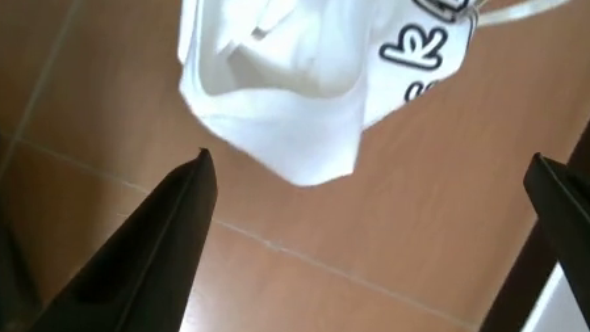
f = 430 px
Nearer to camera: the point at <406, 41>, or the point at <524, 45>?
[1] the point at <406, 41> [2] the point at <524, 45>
[1] the point at <406, 41>
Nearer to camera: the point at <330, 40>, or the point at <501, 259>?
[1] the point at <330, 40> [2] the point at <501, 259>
[1] the point at <330, 40>
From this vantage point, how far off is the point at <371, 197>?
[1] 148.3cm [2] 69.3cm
[2] 69.3cm
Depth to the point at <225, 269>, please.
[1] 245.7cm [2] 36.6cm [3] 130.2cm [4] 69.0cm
[4] 69.0cm
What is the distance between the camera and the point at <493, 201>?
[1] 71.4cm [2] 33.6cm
[1] 71.4cm
